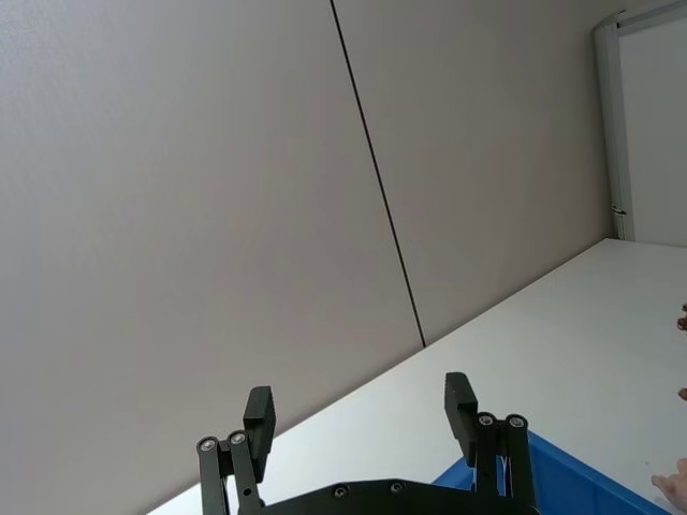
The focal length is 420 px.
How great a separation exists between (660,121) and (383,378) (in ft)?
1.811

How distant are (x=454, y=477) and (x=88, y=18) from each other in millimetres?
489

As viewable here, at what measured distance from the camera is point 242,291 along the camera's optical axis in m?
0.473

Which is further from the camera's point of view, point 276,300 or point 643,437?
point 276,300

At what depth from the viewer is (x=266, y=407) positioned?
0.545ft

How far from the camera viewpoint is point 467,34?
0.559 meters

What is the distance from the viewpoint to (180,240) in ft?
1.428

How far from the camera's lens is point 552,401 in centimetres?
43.9

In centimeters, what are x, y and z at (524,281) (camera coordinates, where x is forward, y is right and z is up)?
(68.3, 29.0, -4.9)

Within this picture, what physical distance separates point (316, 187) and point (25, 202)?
0.281 metres

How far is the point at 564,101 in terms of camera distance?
661 millimetres

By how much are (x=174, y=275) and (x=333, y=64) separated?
0.964 feet

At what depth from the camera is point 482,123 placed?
59.4 cm

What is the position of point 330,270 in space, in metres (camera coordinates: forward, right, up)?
(0.519, -0.019, -0.024)

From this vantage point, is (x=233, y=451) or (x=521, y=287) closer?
(x=233, y=451)

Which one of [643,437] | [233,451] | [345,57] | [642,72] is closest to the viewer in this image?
[233,451]

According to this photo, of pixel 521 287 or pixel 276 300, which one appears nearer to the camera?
pixel 276 300

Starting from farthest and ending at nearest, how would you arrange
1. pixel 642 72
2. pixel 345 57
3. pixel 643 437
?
pixel 642 72, pixel 345 57, pixel 643 437

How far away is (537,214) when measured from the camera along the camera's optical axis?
67.1 centimetres

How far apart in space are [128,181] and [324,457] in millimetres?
348

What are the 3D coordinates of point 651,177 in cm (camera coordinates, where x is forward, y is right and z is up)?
(65.8, 48.0, 11.6)

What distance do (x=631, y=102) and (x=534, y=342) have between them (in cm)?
41.2

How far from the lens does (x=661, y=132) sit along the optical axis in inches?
24.50
